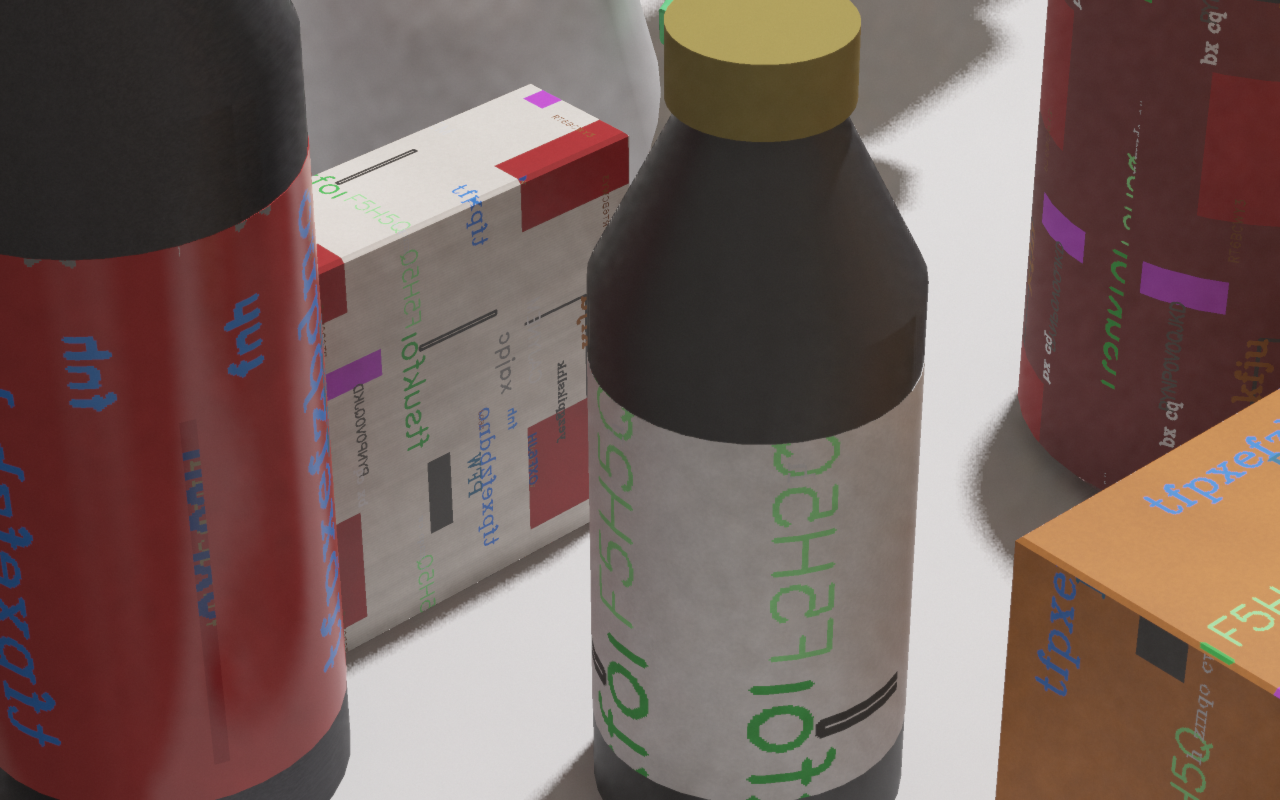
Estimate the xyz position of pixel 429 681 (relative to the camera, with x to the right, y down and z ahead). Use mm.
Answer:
(-39, 52, 574)

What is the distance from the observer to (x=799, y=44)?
0.465 metres

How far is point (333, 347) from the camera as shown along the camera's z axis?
0.544 m

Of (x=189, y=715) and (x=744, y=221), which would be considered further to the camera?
(x=189, y=715)

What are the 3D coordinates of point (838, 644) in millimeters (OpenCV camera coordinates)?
(32, 40, 508)

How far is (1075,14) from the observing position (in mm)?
574

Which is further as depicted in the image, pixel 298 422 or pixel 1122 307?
pixel 1122 307

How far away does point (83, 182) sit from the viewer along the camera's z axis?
45.5 cm

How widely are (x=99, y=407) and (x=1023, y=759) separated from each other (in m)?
0.160

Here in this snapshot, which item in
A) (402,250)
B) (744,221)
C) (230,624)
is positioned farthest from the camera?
(402,250)

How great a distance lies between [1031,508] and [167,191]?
0.733 feet

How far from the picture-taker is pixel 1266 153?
1.832ft

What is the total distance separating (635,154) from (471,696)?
15.8 cm

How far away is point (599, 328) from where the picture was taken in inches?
19.28

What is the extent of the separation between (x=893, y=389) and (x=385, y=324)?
10.6 cm

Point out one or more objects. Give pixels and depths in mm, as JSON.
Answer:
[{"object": "box", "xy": [460, 346], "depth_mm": 566}]

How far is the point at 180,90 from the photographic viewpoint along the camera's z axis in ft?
1.492

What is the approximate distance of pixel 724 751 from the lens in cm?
51.6
